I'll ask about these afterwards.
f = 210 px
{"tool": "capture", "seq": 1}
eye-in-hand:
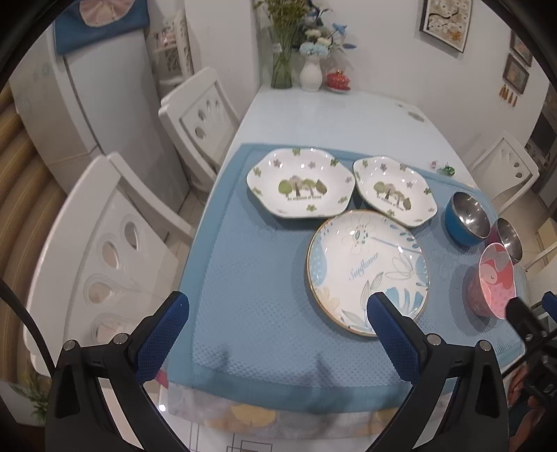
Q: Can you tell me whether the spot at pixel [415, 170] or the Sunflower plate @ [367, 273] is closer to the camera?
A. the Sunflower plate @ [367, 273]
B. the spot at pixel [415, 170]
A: A
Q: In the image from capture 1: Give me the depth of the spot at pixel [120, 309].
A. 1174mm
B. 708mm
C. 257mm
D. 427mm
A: C
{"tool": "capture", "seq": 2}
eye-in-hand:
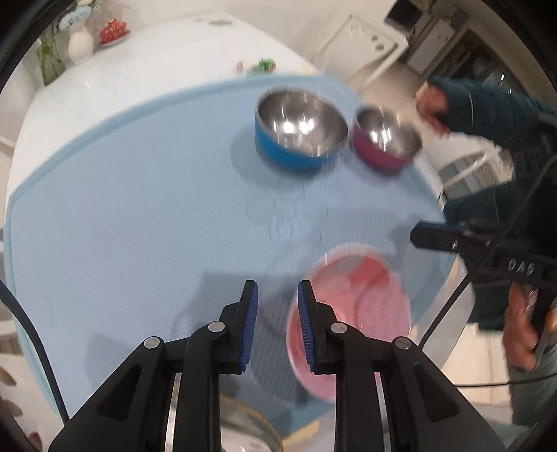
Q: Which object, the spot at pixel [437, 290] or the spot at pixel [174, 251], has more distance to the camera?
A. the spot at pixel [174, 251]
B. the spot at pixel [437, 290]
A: B
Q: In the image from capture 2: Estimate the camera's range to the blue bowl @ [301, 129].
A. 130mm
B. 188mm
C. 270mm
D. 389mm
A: C
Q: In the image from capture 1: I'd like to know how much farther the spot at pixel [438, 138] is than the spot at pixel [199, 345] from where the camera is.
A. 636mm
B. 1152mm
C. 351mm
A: C
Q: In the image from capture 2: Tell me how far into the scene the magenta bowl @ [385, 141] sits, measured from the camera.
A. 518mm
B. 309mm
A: B
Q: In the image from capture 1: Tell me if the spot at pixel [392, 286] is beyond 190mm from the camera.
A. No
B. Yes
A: B
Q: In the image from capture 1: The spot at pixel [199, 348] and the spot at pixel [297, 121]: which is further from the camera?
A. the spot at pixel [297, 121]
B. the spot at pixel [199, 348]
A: A
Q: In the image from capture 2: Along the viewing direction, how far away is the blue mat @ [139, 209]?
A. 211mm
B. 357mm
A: A
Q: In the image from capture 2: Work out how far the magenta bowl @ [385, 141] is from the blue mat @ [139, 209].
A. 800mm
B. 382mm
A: B
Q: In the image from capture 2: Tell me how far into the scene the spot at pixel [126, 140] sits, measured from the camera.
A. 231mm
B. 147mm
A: A
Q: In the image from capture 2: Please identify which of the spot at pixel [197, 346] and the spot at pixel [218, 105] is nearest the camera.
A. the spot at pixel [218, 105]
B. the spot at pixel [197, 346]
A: B
